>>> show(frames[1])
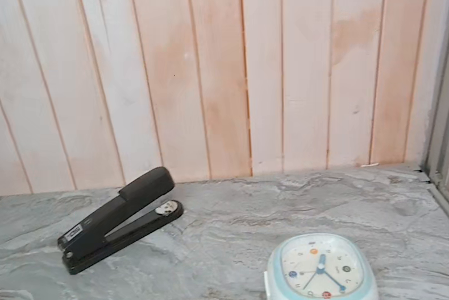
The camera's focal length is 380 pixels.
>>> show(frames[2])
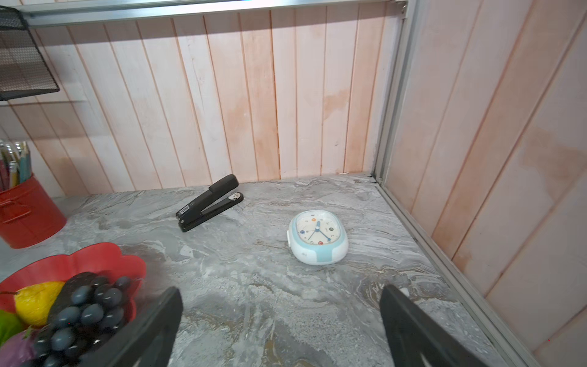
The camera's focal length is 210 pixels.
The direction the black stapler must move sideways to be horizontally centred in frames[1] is right.
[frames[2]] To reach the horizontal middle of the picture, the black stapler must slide right.
